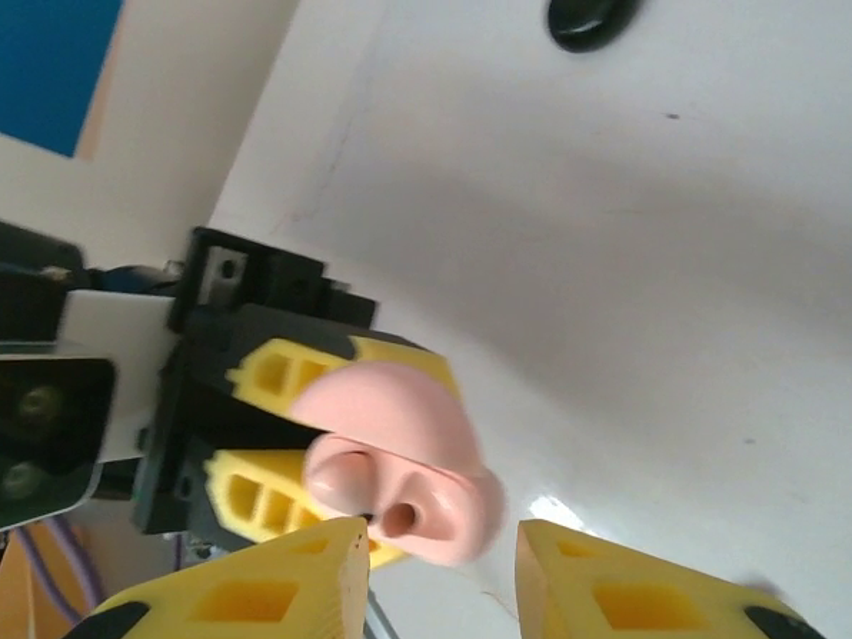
(1) How far apart sideways are the gripper tips and the pale pink rounded charging case located at (416,443), and in what direction? Answer in millimetres. Use a full sentence.
Solution: The lateral shift required before the jaws line up with the pale pink rounded charging case located at (416,443) is 5mm to the left.
(2) Is the pale pink rounded charging case located at (416,443) higher or lower than the gripper's aim point in the wrist camera, and by what distance? Answer in millimetres. Use a full sentence.
Solution: Measured in the wrist cam image, the pale pink rounded charging case located at (416,443)'s vertical distance from the end effector's aim line is 7mm up.
(3) Along the approach axis, how far is the pale pink rounded charging case located at (416,443) ahead of the jaws? Answer in millimetres. Use a full sentence.
Solution: Only counting the approach direction, the pale pink rounded charging case located at (416,443) is forward of the fingertip plane by 19mm.
